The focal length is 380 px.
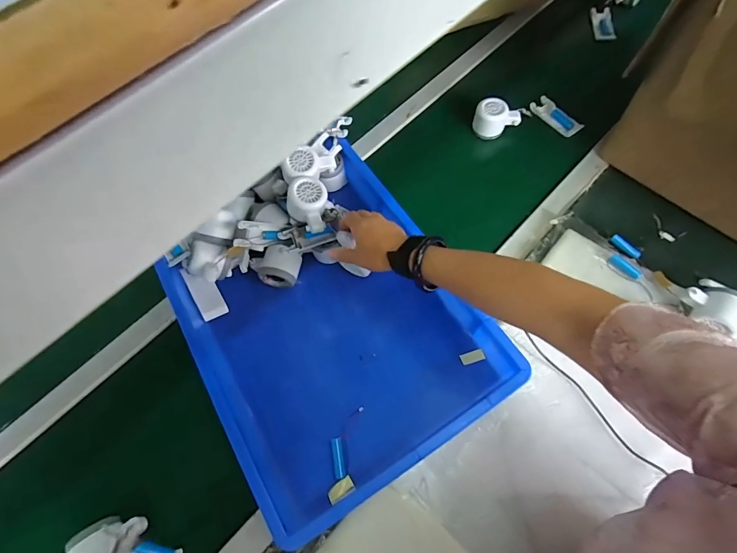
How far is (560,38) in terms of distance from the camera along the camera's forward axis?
1.158 metres

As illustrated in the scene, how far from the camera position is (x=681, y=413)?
9.67 inches

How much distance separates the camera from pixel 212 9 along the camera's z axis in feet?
0.232

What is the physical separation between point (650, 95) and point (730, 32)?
0.134m

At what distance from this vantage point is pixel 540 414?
21.44 inches

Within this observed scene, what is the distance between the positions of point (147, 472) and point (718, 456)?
73.6 cm

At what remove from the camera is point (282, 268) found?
600 mm

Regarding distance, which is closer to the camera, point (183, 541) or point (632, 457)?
point (632, 457)

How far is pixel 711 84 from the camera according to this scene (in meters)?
0.490

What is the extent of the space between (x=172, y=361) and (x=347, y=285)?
0.375 metres

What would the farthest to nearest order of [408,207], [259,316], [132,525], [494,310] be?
[408,207] → [259,316] → [132,525] → [494,310]

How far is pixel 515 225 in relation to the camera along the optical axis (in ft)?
2.206

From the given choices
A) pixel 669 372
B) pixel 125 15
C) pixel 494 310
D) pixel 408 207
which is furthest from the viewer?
pixel 408 207

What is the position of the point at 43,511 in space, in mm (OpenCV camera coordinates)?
(-449, 325, 526)

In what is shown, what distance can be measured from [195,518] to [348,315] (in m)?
0.444

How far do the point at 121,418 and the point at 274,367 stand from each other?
0.909 ft

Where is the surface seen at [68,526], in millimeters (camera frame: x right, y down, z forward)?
(-418, 348, 531)

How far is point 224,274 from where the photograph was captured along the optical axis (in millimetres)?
605

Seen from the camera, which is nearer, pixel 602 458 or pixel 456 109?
pixel 602 458

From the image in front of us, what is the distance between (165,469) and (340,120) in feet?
2.215

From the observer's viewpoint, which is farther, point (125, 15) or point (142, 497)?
point (142, 497)

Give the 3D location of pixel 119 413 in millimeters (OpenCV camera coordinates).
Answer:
(-408, 225, 625)

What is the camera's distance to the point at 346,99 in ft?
0.381
